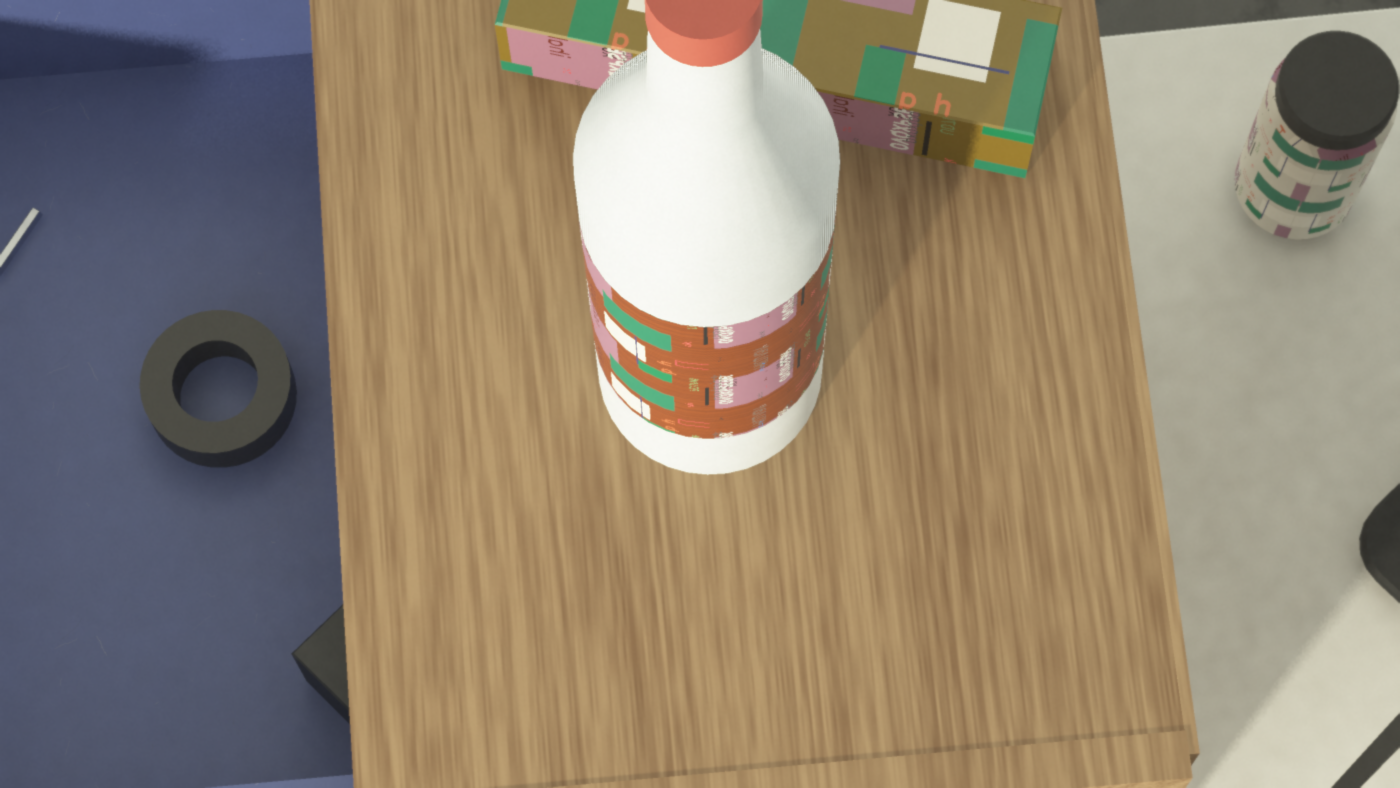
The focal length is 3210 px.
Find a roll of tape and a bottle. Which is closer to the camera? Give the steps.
Roll of tape: at (200, 347), depth: about 120.2 cm
Bottle: at (707, 238), depth: about 88.9 cm
Comparison: 88.9 < 120.2
Answer: bottle
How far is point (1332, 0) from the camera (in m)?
2.638
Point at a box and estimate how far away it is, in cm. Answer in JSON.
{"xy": [854, 58], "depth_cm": 108.4}
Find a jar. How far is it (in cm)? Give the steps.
Pixel: (1317, 134)
Edges: (1260, 106), (1373, 163)
Size in pixels = sqrt((1373 - 1260)^2 + (163 - 106)^2) = 127 px
True size: about 6.1 cm
Distance = focal length * true size / size in pixels = 3210 * 6.1 / 127 = 154.2 cm
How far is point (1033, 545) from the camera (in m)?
1.071
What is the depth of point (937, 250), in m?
1.104
